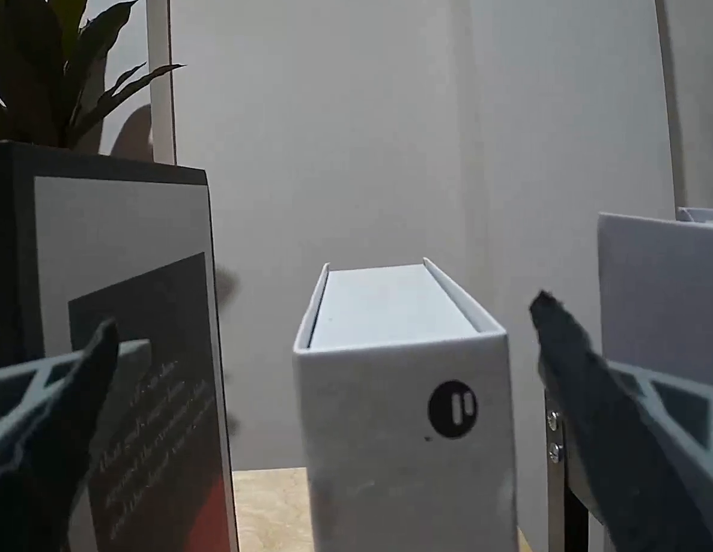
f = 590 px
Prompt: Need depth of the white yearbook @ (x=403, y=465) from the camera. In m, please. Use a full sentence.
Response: From the viewpoint of this photo, the white yearbook @ (x=403, y=465) is 0.13 m away.

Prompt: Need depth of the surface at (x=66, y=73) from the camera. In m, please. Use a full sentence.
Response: From the viewpoint of this photo, the surface at (x=66, y=73) is 1.14 m away.

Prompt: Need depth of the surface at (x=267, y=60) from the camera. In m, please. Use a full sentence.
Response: From the viewpoint of this photo, the surface at (x=267, y=60) is 1.54 m away.

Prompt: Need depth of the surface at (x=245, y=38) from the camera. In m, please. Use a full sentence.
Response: From the viewpoint of this photo, the surface at (x=245, y=38) is 1.53 m away.

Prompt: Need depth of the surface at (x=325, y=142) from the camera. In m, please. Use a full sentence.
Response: From the viewpoint of this photo, the surface at (x=325, y=142) is 1.57 m away.

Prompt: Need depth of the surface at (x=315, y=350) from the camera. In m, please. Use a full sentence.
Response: From the viewpoint of this photo, the surface at (x=315, y=350) is 0.13 m away.

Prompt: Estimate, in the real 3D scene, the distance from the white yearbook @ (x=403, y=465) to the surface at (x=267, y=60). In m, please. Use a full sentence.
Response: The direct distance between the white yearbook @ (x=403, y=465) and the surface at (x=267, y=60) works out to 1.56 m.

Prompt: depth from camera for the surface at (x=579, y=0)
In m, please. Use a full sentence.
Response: The range from the camera to the surface at (x=579, y=0) is 1.37 m.

